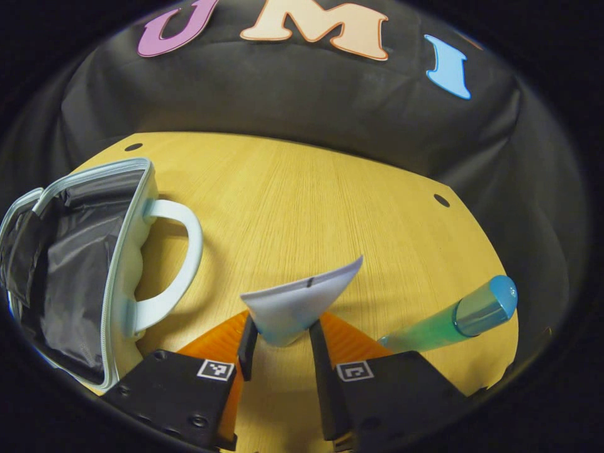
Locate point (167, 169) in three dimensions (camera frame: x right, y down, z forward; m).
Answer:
(-0.247, -0.122, 0.298)

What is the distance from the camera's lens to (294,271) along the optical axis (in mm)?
189

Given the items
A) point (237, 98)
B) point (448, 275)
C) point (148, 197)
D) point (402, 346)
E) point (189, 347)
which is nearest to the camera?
point (189, 347)

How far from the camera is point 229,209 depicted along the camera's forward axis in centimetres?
24.3

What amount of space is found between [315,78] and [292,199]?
13.33 inches

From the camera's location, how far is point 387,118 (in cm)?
38.1

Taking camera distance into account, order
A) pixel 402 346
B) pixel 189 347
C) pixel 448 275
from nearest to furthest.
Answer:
pixel 189 347 < pixel 402 346 < pixel 448 275

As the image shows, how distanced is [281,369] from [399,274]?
168 mm

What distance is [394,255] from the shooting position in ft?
0.752

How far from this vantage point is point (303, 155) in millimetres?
413

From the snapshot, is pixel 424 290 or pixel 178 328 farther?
pixel 424 290

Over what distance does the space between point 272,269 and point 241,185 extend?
0.545 ft

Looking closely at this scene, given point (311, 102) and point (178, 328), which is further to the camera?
point (311, 102)

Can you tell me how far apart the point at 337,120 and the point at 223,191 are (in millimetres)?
336

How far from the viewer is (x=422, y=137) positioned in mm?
402

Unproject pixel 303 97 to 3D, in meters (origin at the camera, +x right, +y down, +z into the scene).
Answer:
(0.010, -0.334, 0.371)

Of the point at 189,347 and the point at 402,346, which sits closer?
the point at 189,347

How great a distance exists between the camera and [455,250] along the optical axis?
268mm

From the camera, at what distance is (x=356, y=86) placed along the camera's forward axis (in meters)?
0.345

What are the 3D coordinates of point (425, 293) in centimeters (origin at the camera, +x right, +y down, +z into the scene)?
(14.5, 8.7, 19.2)

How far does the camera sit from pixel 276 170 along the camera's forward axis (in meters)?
0.341

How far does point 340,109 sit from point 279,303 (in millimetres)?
480

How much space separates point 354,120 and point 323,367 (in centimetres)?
50.6
